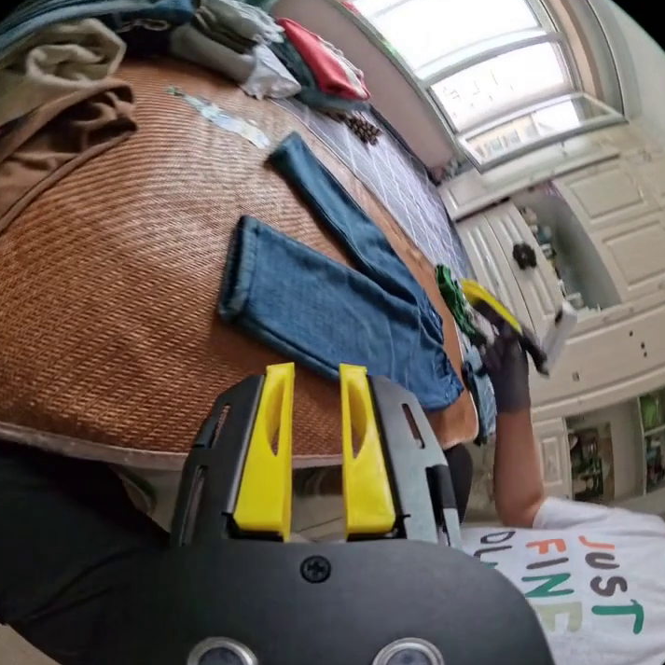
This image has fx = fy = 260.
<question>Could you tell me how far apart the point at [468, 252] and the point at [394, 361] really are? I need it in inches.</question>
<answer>Roughly 82.4 inches.</answer>
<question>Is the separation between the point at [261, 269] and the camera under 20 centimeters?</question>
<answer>No.</answer>
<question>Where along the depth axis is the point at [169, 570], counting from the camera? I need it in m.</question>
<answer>Roughly 0.034 meters.</answer>
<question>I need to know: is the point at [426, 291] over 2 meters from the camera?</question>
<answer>No.</answer>
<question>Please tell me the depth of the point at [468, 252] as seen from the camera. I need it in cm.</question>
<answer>Roughly 209.0 centimeters.</answer>
